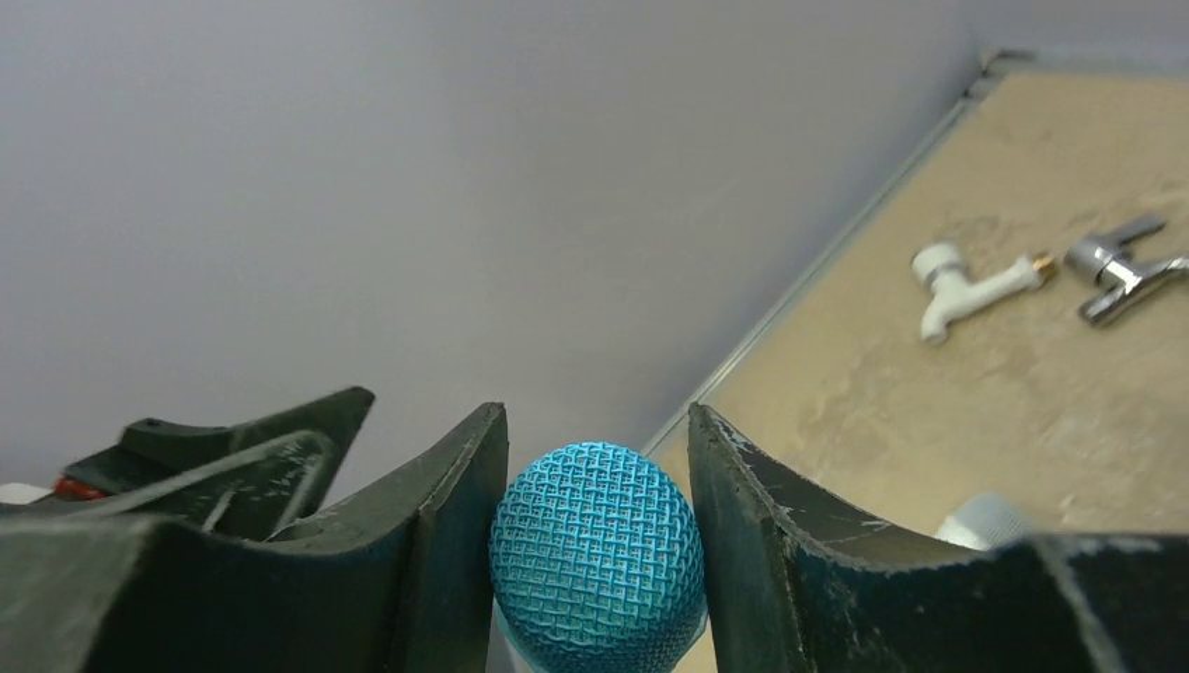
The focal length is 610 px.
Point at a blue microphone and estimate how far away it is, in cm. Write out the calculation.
Position in the image: (596, 540)
Edges: (490, 557), (703, 557)
Apparent size = 703 - 490 = 213 px
Actual size ≈ 3.9 cm
Distance from the camera = focal length * actual size / apparent size = 610 * 3.9 / 213 = 11.2 cm
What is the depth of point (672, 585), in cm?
10.7
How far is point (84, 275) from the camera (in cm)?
44.6
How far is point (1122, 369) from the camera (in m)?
0.413
